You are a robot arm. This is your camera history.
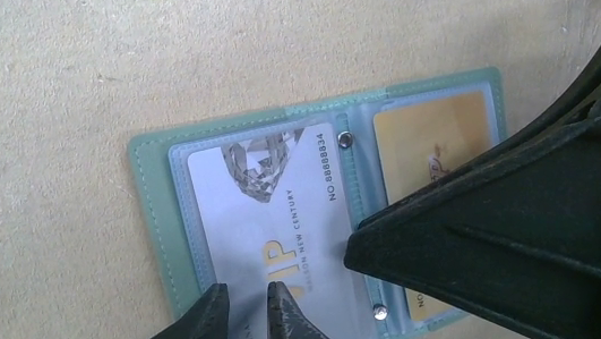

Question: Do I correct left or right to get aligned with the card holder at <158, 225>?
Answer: left

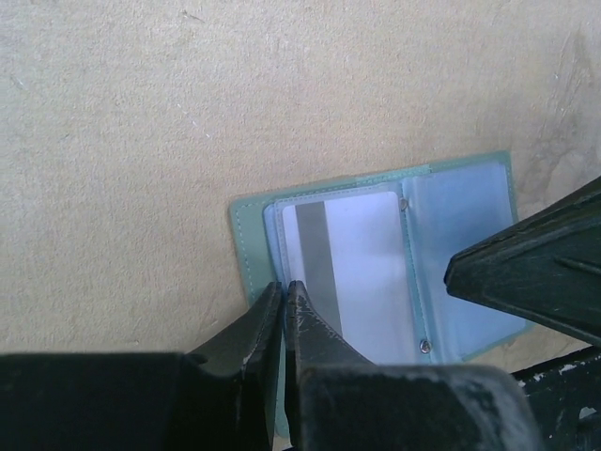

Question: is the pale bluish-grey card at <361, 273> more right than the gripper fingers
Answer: yes

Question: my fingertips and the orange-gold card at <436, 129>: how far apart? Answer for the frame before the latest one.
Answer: 10 centimetres

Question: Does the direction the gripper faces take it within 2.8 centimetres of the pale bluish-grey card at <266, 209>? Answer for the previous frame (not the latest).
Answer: yes

